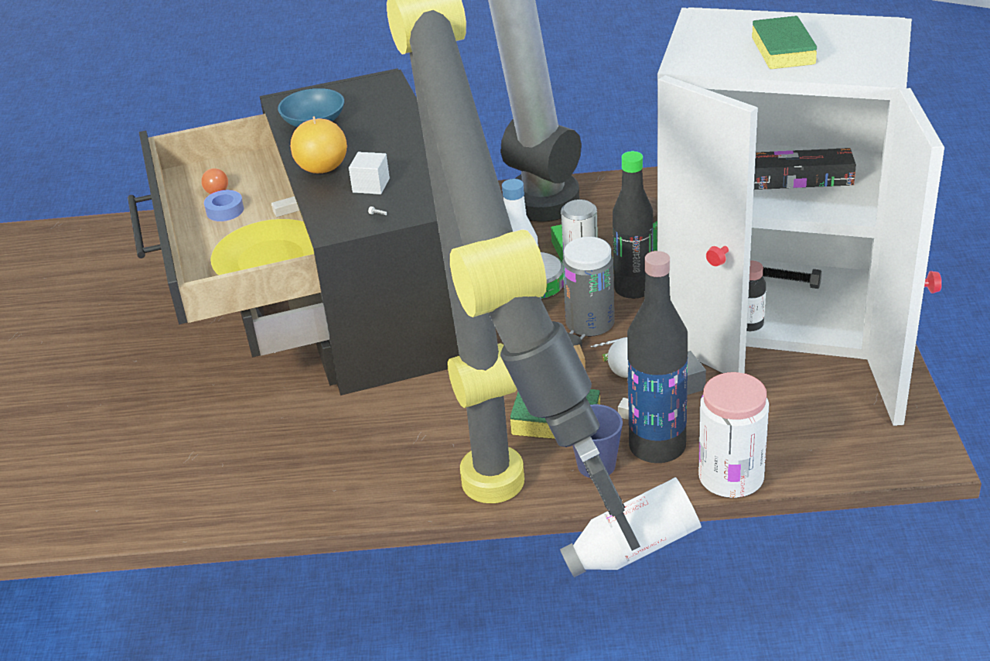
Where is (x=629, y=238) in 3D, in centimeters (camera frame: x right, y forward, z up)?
(19.8, 203.6, 13.6)

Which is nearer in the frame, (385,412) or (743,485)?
(743,485)

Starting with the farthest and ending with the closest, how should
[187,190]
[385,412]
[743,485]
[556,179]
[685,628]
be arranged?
[685,628] → [556,179] → [187,190] → [385,412] → [743,485]

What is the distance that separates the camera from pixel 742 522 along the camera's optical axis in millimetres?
2923

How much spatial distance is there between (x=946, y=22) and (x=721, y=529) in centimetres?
252.4

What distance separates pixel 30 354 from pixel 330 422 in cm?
51.5

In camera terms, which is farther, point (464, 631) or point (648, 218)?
point (464, 631)

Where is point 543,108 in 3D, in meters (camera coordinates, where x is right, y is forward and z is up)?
(0.076, 2.174, 0.348)

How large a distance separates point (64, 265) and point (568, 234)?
84.9cm

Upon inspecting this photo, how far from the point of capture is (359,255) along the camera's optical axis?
1.842 m

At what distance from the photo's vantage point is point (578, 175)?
2.396 meters

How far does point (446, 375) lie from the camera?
1989 millimetres

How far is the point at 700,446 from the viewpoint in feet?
5.727

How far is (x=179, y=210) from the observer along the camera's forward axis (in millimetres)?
2066

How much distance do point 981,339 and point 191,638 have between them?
77.44 inches

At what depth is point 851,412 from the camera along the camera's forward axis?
1.866 m

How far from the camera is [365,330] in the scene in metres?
1.917
